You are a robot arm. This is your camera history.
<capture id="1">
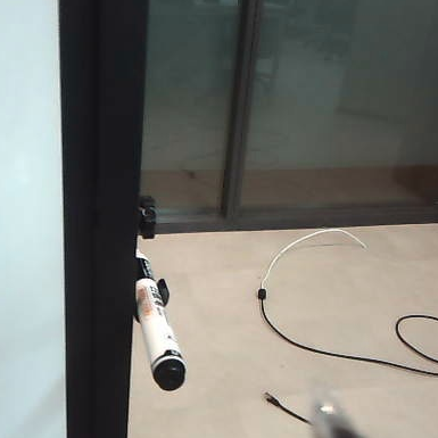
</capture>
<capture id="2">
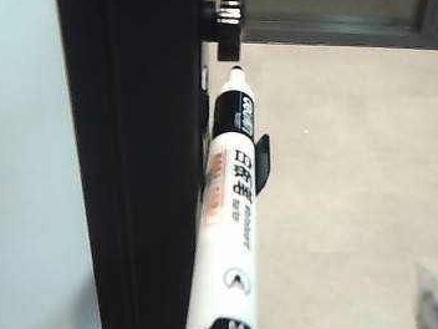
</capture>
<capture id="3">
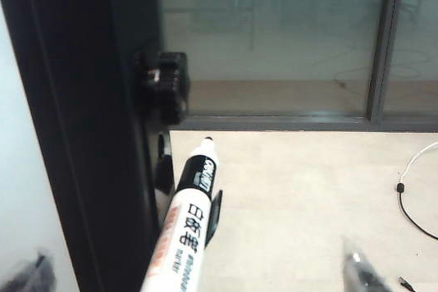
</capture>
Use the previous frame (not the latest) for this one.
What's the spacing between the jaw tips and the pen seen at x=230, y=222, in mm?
49 millimetres.
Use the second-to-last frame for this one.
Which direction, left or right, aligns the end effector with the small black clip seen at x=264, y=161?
Right.
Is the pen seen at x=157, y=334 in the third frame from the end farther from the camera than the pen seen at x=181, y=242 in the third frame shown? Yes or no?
Yes.
